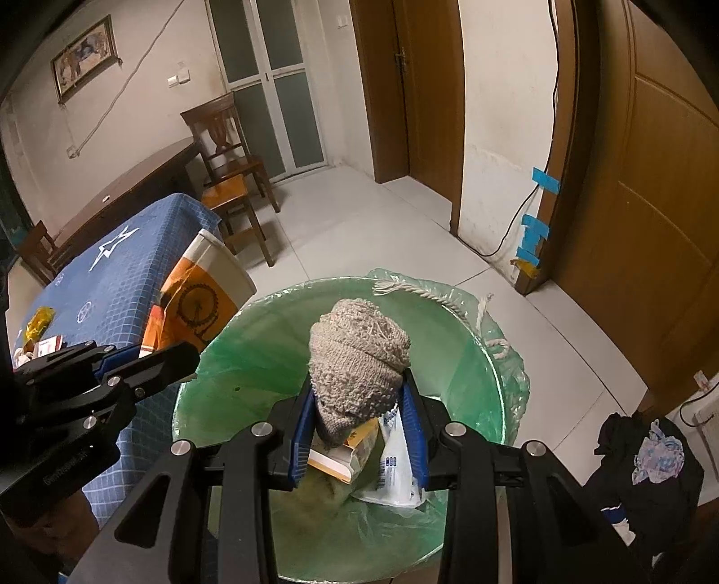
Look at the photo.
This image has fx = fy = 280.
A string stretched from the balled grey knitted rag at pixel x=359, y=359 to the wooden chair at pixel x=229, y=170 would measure 2.09 metres.
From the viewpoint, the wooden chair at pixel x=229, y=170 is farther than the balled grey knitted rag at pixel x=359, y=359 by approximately 1.57 metres.
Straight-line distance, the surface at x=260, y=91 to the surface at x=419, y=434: 2.47 metres.
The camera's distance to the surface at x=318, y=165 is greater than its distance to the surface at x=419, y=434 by 2.24 metres.
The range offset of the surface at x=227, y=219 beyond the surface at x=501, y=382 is 1.54 metres.
